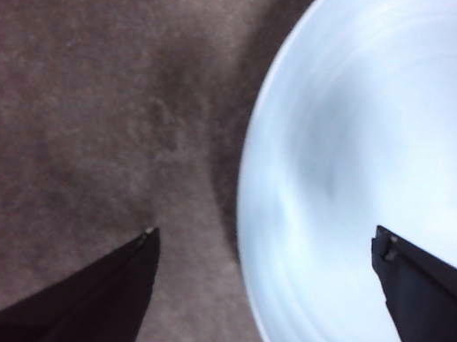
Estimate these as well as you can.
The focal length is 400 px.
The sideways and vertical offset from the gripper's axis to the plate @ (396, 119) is 5.2 cm right and 3.0 cm up.
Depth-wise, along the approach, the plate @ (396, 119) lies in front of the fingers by 4.2 cm.
